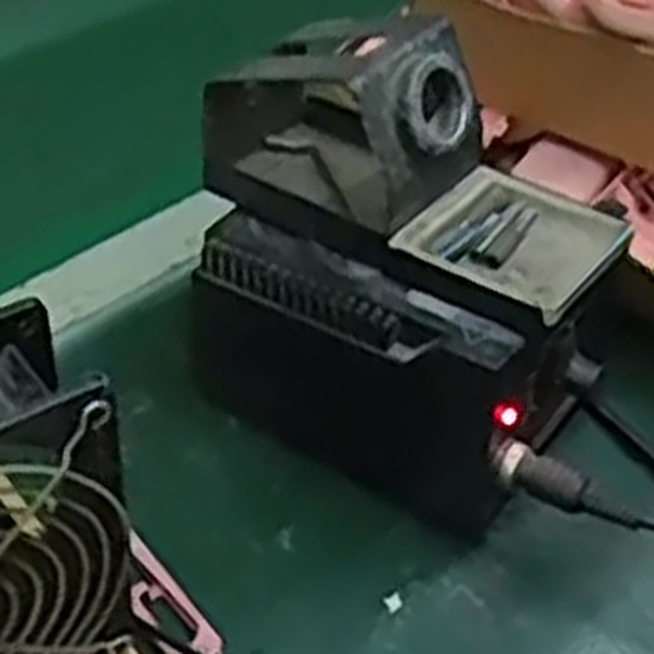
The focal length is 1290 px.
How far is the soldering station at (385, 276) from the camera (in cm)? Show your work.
Opposite edges: (421, 16), (421, 517)
True size ≈ 20.5 cm
Apparent size = 517 - 16 = 501 px
Depth = focal length · true size / apparent size = 1290 · 20.5 / 501 = 52.8 cm
